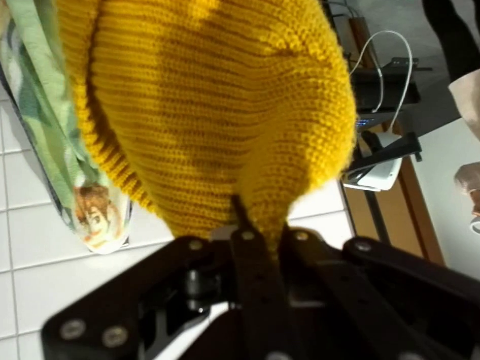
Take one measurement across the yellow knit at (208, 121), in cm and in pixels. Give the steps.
True span ≈ 12.3 cm
Edges: (78, 121), (354, 121)
Span in the image = 354 - 78 = 276 px
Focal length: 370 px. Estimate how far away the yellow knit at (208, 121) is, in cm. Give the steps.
Distance = focal length · true span / span in the image = 370 · 12.3 / 276 = 16.5 cm
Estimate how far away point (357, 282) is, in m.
0.096
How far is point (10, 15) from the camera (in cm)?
40.0
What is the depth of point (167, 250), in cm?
11.7
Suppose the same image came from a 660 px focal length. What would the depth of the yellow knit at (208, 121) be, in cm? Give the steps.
Distance = focal length · true span / span in the image = 660 · 12.3 / 276 = 29.4 cm
